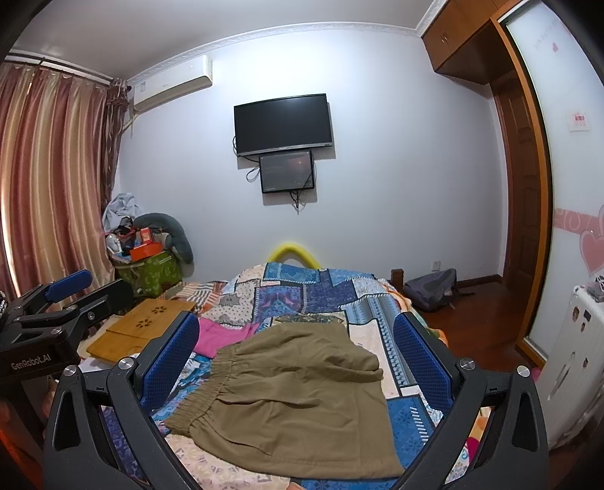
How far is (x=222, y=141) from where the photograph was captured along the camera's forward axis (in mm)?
1713

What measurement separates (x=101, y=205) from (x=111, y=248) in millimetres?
453

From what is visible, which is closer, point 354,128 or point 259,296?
point 259,296

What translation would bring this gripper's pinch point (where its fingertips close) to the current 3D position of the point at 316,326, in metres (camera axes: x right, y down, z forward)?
(0.058, 0.173, 0.492)

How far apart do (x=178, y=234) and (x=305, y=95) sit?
1528 mm

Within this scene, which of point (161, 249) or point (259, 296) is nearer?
point (259, 296)

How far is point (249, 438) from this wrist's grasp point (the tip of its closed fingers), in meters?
0.269

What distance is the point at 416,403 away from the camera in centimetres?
34.6

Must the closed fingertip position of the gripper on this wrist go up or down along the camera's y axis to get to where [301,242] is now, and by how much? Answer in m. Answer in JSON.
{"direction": "up", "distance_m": 0.100}

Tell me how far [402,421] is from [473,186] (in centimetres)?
214.1

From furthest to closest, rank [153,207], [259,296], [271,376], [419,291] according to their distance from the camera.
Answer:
[153,207]
[419,291]
[259,296]
[271,376]

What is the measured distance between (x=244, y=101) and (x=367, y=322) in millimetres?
1848

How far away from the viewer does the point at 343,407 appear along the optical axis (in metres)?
0.351

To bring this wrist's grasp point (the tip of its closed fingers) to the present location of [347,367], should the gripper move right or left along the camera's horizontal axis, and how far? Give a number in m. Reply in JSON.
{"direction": "right", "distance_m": 0.110}

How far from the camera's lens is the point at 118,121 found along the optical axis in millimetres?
1587

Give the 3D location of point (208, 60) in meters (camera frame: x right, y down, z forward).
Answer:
(-0.776, -1.704, 1.450)

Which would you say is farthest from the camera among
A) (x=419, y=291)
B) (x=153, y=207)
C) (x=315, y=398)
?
(x=153, y=207)

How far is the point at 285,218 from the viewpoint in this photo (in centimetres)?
181.8

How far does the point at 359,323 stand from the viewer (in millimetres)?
681

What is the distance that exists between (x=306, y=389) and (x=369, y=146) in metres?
1.737

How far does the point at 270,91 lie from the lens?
1579 millimetres

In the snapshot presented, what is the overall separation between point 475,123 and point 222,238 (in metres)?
2.596

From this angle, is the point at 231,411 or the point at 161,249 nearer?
the point at 231,411

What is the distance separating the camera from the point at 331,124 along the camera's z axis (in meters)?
1.601

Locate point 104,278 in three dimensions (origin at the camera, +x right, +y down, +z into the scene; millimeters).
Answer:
(-1584, 227, 1446)

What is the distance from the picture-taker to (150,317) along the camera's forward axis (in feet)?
2.908

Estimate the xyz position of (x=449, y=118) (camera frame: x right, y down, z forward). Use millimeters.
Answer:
(1367, -1183, 1490)
